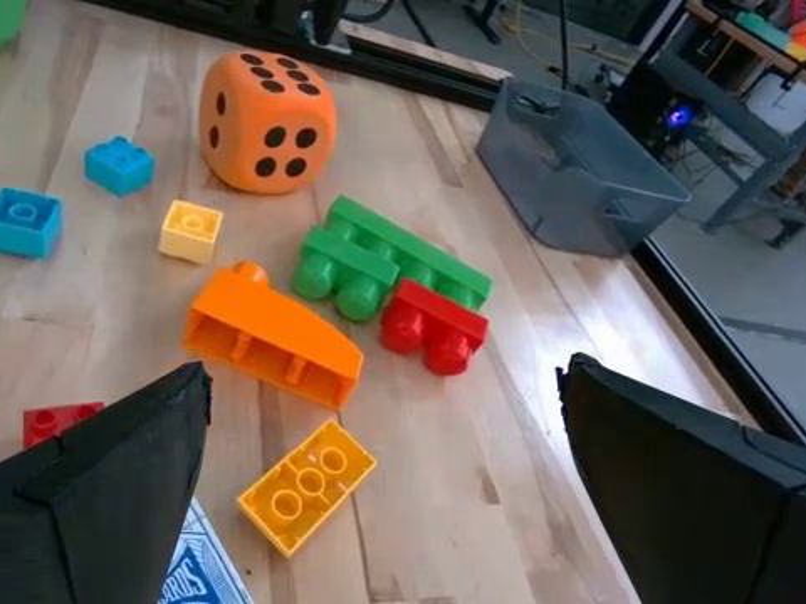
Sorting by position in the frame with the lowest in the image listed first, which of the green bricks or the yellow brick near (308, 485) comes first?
The yellow brick.

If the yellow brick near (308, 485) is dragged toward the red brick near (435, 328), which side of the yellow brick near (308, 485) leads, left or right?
Right.

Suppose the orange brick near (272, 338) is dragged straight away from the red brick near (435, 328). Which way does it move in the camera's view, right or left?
Left.

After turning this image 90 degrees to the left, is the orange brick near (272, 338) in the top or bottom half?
Bottom.

